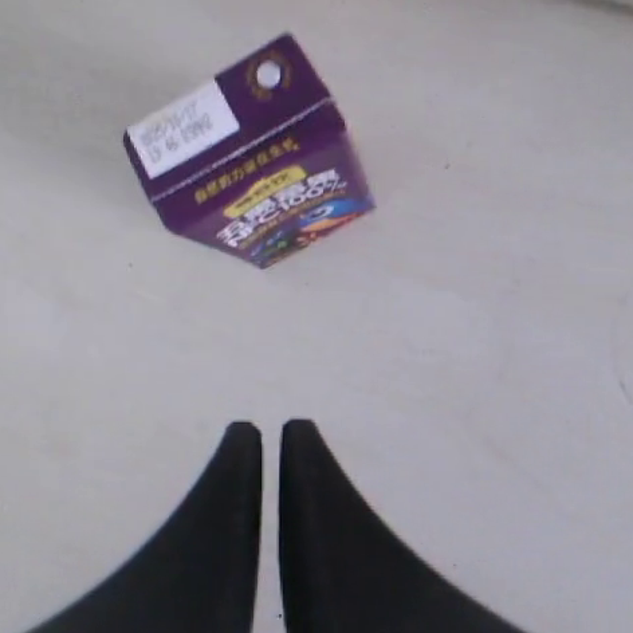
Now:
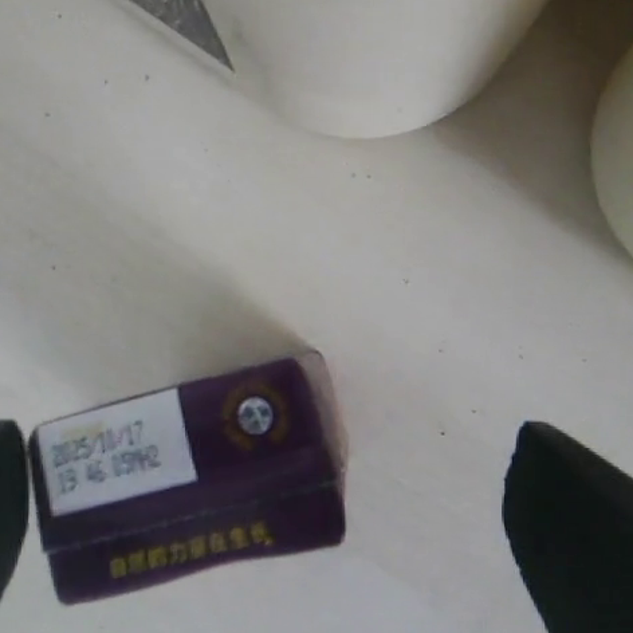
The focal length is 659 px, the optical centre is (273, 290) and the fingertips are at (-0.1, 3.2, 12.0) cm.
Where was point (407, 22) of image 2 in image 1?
out of view
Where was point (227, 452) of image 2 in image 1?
[256, 105]
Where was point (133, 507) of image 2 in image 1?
[202, 157]
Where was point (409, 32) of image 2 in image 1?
out of view
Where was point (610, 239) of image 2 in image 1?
out of view
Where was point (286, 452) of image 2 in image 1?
[293, 92]
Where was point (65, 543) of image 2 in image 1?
[162, 192]
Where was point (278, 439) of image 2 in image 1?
[286, 85]
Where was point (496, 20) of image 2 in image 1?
out of view
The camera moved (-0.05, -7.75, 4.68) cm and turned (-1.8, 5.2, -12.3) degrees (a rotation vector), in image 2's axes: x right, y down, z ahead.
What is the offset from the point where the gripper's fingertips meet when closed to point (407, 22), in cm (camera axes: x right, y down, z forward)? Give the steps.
Match in image 1: out of view, so can't triangulate
Estimated depth ≈ 11.7 cm
Right of the camera = (x − centre x) × depth ÷ focal length = (407 − 273) × 11.7 ÷ 659 = 2.4 cm
Down from the camera = (y − centre y) × depth ÷ focal length = (22 − 290) × 11.7 ÷ 659 = -4.8 cm
From the fingertips = (right, down, depth) − fingertips = (2.4, -4.8, 11.7) − (-0.1, 3.2, 12.0) = (2.5, -8.0, -0.3) cm
Between the fingers? no
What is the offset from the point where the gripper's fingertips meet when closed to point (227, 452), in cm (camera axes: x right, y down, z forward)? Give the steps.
Match in image 1: (256, 105)
Lens distortion: small
Without the rotation = (256, 105) rotated by (1.8, -5.2, 12.3) degrees = (239, 76)
Disparity in y = 76 − 452 = -376 px
Pixels from centre = 76 − 290 = -214 px
Depth = (focal length × move down − pixels from centre × move ahead) ÷ disparity = (659 × (-7.75) − (-214) × 4.68) ÷ (-376) = (-5107.25 − (-1001.52)) ÷ (-376) = -4105.73 ÷ (-376) = 10.9 cm
Right of the camera = (x − centre x) × depth ÷ focal length = (227 − 273) × 10.9 ÷ 659 = -0.8 cm
Down from the camera = (y − centre y) × depth ÷ focal length = (452 − 290) × 10.9 ÷ 659 = 2.7 cm
From the fingertips = (right, down, depth) − fingertips = (-0.8, 2.7, 10.9) − (-0.1, 3.2, 12.0) = (-0.7, -0.5, -1.1) cm
Between the fingers? yes
